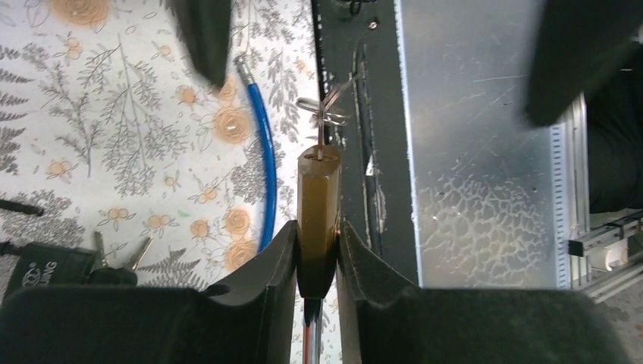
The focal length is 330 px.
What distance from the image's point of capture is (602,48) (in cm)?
6.5

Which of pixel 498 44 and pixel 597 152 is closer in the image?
pixel 498 44

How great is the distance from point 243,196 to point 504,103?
46.1 cm

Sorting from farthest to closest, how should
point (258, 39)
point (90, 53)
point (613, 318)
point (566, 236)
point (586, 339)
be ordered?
point (613, 318) > point (566, 236) > point (258, 39) > point (90, 53) > point (586, 339)

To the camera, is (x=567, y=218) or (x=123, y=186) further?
(x=567, y=218)

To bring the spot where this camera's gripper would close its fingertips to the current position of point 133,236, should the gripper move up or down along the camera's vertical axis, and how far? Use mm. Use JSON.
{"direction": "down", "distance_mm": 32}

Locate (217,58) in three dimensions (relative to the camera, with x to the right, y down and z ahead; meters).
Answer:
(-0.026, -0.031, 0.080)

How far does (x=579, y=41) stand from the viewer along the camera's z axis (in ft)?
0.221

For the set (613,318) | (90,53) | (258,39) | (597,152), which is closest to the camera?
(90,53)

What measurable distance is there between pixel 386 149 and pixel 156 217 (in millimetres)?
290

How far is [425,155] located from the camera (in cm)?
47.2

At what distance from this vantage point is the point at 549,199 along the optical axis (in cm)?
60.8

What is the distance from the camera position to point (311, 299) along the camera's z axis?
11.8 centimetres

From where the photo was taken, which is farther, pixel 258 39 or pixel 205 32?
pixel 258 39

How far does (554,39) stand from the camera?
0.243 ft

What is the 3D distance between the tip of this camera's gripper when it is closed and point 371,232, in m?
0.297

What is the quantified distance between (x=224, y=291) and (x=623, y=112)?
3.322ft

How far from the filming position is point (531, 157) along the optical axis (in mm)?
582

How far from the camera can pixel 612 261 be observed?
2.231 feet

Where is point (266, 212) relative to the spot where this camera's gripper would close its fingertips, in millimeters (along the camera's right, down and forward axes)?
(-62, 12, 221)

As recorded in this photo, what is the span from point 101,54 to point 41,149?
0.336 feet

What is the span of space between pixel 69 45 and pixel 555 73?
37.2 cm

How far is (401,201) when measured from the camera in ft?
1.491

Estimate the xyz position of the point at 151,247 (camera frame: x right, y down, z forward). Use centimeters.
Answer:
(-17.2, 6.2, 32.4)

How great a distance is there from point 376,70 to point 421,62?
0.081 m

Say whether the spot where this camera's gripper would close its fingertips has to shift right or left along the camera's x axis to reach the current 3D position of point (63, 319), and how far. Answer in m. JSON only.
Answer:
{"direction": "left", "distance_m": 0.024}

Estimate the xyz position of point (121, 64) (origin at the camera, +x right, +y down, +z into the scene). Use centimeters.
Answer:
(-19.3, -11.6, 31.0)
